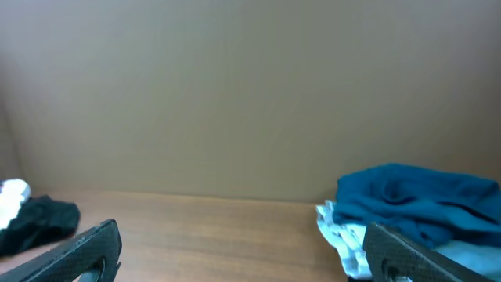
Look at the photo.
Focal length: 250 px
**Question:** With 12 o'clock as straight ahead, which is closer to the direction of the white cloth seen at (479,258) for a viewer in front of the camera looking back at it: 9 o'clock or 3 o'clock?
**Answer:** 9 o'clock

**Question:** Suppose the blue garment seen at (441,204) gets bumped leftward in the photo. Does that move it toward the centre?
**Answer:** yes

